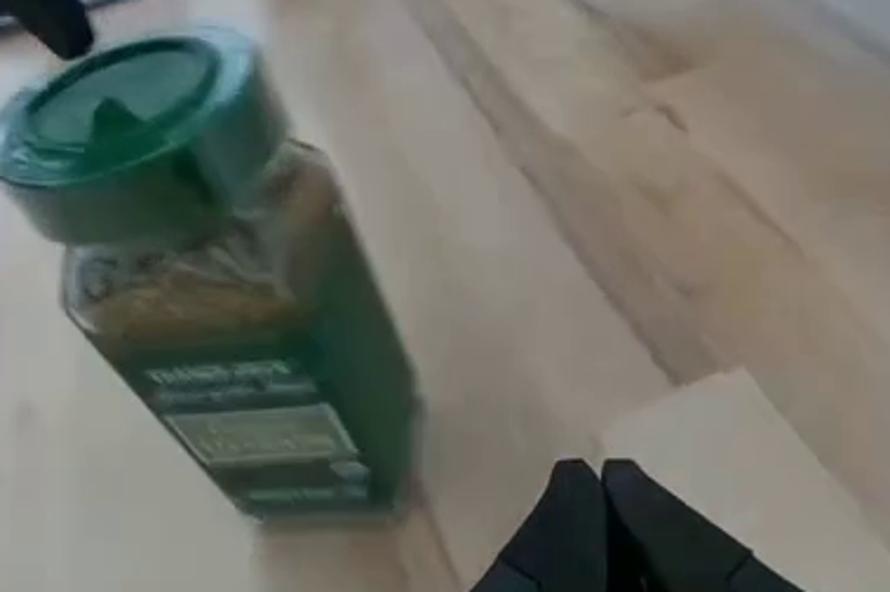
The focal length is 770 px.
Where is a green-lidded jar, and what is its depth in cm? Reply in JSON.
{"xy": [151, 165], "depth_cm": 11.1}
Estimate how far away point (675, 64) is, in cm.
30.3
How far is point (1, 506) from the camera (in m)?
0.210
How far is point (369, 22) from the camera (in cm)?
36.8
